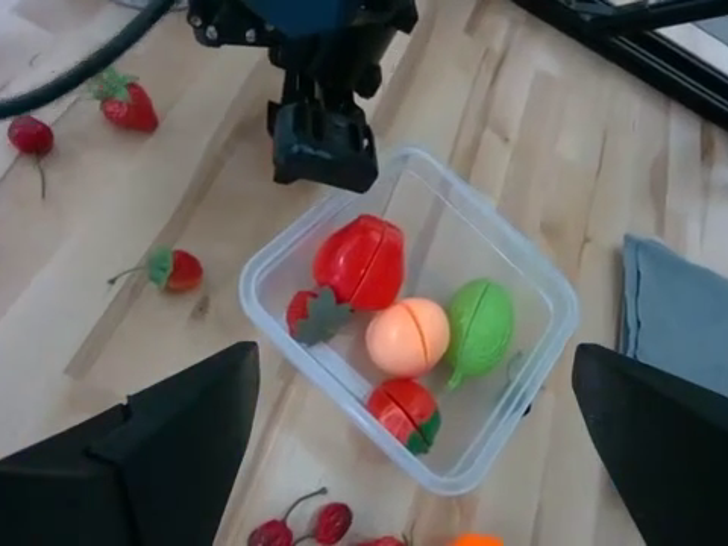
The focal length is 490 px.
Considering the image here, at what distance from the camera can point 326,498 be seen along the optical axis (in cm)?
29.1

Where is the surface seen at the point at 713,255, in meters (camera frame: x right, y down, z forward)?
(0.356, -0.018, 0.488)

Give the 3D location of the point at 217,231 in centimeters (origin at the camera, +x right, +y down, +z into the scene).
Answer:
(-10.0, -2.8, 33.8)

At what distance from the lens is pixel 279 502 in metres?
0.282

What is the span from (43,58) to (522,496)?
0.451 meters

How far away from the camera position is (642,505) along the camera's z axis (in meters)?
0.083

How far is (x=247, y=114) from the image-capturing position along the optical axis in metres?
0.383

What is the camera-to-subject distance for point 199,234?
0.332 meters

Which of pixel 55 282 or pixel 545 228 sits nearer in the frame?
pixel 55 282

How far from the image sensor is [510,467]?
13.11 inches

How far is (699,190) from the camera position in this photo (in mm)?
523

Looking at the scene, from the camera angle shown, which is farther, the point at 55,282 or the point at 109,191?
the point at 109,191

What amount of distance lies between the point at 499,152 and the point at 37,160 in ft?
1.194

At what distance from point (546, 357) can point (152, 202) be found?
27.4 centimetres

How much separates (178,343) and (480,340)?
0.189 m

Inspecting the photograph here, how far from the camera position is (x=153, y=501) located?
0.216 feet

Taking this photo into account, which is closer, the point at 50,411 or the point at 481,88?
the point at 50,411
